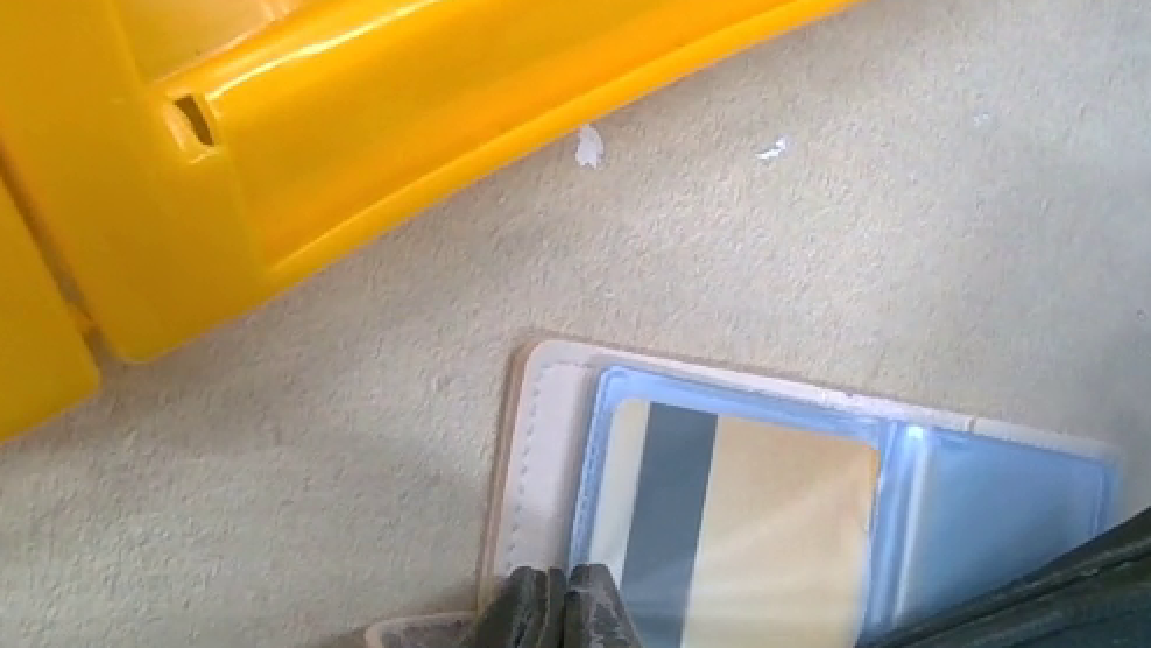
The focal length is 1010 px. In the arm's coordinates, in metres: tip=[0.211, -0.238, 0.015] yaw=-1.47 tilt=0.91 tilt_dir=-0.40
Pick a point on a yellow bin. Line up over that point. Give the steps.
Yellow bin: at (36, 92)
Going straight down, the gripper lands at: (534, 579)
Error right in the picture ≈ -0.068 m
Error up in the picture ≈ 0.052 m
Picture right, in the arm's axes = (cos(yaw), sin(yaw)) = (cos(-1.47), sin(-1.47)) = (0.101, -0.995)
Picture up, in the arm's axes = (-sin(yaw), cos(yaw)) = (0.995, 0.101)
Move = error right × picture right + error up × picture up = -0.068 × (0.101, -0.995) + 0.052 × (0.995, 0.101) = (0.045, 0.073) m
Goal = tip + move = (0.211, -0.238) + (0.045, 0.073) = (0.256, -0.165) m
Distance to move = √(0.045² + 0.073²) = 0.086 m
Lined up to begin with (within 0.02 m)? 0.086 ≥ 0.02, so no
